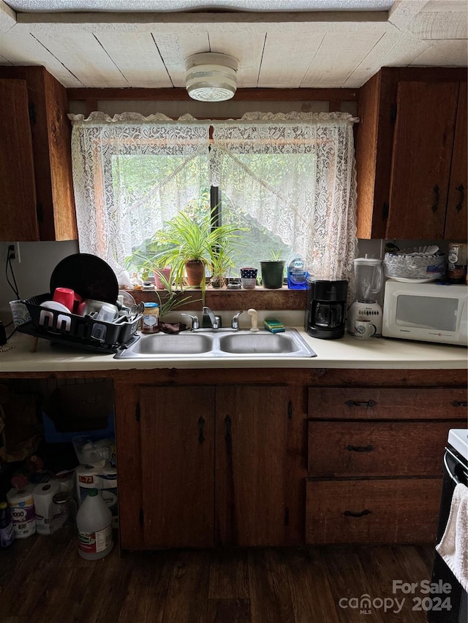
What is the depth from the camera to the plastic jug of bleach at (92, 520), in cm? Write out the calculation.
Edges: (91, 489), (97, 560)
Real size parallel to the image plane: about 30.5 cm
Size in pixels = sqrt((97 - 91)^2 + (560 - 489)^2) = 71 px
Focal length: about 420 px
Distance = focal length * real size / size in pixels = 420 * 30.5 / 71 = 180.4 cm
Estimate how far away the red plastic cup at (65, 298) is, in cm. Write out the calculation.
Edges: (70, 288), (70, 312)
Real size parallel to the image plane: about 10.5 cm
Size in pixels = 312 - 288 = 24 px
Distance = focal length * real size / size in pixels = 420 * 10.5 / 24 = 183.8 cm
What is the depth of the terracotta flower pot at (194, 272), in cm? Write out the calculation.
Edges: (195, 260), (195, 288)
Real size parallel to the image plane: about 15.0 cm
Size in pixels = 288 - 260 = 28 px
Distance = focal length * real size / size in pixels = 420 * 15.0 / 28 = 225.0 cm
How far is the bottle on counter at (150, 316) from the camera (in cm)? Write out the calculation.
Edges: (151, 302), (149, 333)
Real size parallel to the image plane: about 15.7 cm
Size in pixels = sqrt((151 - 149)^2 + (333 - 302)^2) = 31 px
Distance = focal length * real size / size in pixels = 420 * 15.7 / 31 = 212.7 cm
